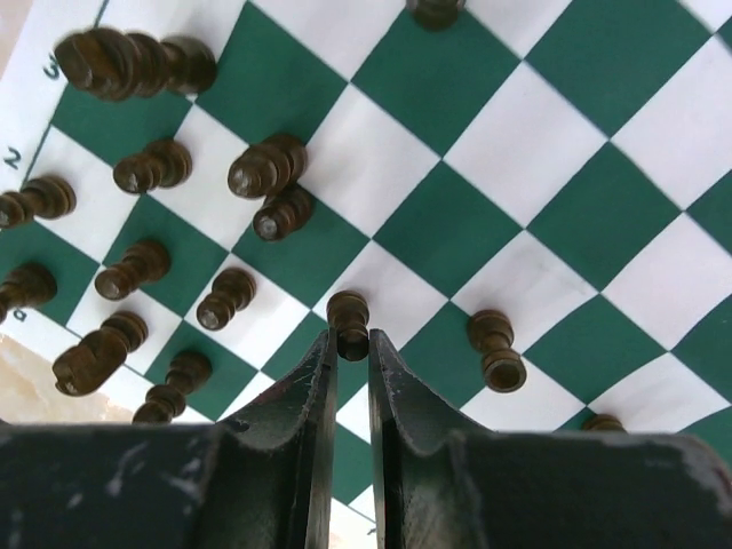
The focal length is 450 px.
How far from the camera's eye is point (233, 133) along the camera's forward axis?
14.9 cm

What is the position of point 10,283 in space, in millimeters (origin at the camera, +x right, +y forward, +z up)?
(-132, 165, -2)

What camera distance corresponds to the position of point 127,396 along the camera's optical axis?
19.7cm

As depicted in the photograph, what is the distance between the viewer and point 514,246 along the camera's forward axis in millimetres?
155

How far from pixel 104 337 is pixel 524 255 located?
15.4cm

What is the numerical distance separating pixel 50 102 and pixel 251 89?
2.76 inches

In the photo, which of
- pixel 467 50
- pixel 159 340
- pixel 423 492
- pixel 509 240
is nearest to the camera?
pixel 423 492

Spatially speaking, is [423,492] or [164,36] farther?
[164,36]

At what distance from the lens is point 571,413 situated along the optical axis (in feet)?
0.596

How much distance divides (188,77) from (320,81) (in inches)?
1.53

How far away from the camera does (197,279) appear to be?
171 mm

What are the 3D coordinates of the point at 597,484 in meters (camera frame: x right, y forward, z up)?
(0.016, 0.032, -0.015)

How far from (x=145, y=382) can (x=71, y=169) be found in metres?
0.091

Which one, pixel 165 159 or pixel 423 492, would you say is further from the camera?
pixel 165 159

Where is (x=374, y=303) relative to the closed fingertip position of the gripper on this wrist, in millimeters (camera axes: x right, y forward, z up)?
(7, 20, 11)

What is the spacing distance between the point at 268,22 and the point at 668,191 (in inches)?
5.42

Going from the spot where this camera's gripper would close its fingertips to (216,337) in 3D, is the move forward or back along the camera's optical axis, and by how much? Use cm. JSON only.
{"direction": "forward", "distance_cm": 3.2}

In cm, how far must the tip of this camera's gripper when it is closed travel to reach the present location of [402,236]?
3.9

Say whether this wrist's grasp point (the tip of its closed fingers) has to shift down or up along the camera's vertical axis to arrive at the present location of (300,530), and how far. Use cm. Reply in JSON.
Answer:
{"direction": "down", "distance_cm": 1.7}

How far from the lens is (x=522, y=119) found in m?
0.140

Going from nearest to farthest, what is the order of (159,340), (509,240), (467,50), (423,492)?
(423,492) → (467,50) → (509,240) → (159,340)

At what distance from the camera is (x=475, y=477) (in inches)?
1.30

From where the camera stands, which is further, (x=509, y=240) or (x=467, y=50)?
(x=509, y=240)

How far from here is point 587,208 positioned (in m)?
0.148

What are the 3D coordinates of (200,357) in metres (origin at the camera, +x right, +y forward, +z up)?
(-0.068, 0.183, -0.032)

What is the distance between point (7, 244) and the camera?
17.2cm

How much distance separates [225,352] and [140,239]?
0.181 ft
